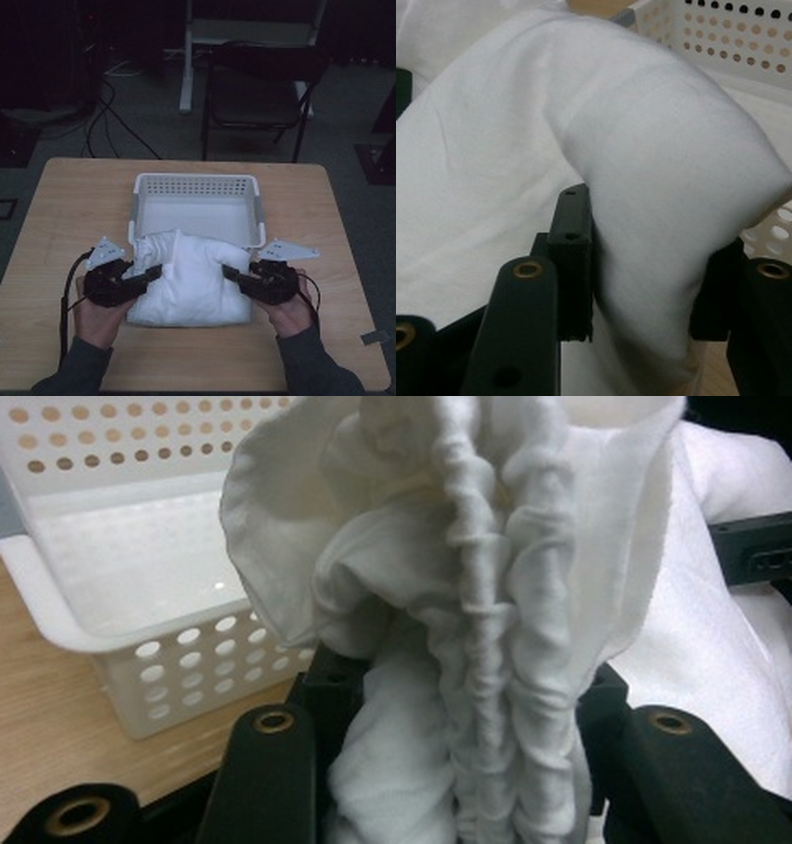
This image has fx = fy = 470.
Input: Say the depth of the basket near (102,555). Use cm.
Output: about 28.3 centimetres
Input: Order pixel (627,595) and pixel (181,688) by distance to the camera: which is closest?
Output: pixel (627,595)
Input: Compare the depth of pixel (591,732) and pixel (145,755). Which is farther?
Output: pixel (145,755)
Input: From pixel (501,775), how far is the basket near (102,555)? Use cm.
Output: about 29.6 centimetres
Input: I'd like to know the distance between pixel (627,595) and pixel (181,688). Use cm.
Output: about 18.7 centimetres
Input: 20 centimetres — is pixel (20,432) closer than that to the camera? Reply YES or NO.
Output: NO
